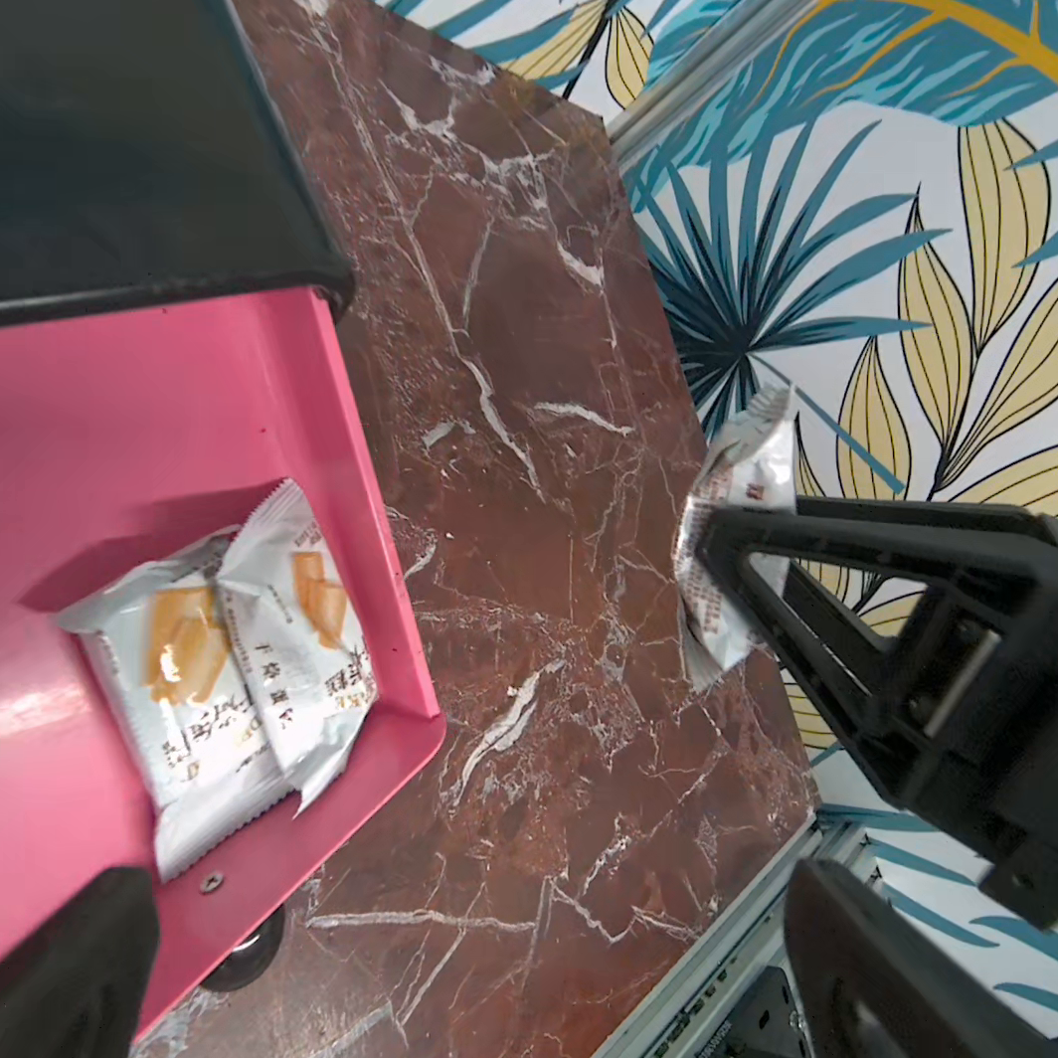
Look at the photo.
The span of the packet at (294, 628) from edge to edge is 3.9 cm.
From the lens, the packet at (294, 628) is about 19.6 cm away.
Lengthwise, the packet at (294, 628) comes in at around 7.7 cm.
